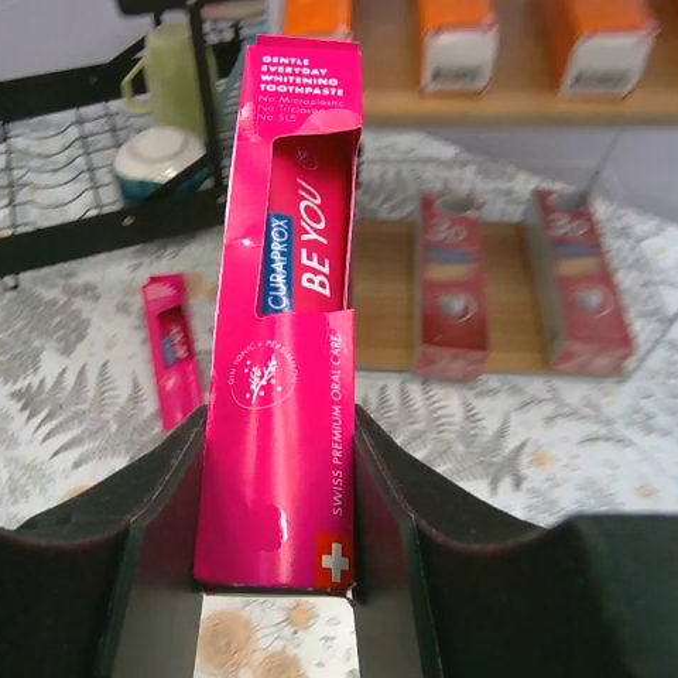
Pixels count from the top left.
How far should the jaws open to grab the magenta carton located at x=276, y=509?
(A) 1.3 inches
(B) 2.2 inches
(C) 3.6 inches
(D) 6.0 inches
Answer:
A
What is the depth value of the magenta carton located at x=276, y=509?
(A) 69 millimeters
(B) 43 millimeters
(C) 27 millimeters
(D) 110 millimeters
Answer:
D
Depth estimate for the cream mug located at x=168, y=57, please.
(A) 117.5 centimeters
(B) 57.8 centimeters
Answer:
B
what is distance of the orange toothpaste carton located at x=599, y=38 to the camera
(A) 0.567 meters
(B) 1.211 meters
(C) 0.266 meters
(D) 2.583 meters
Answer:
C
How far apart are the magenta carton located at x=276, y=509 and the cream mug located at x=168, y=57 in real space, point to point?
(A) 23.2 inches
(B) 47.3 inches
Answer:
A
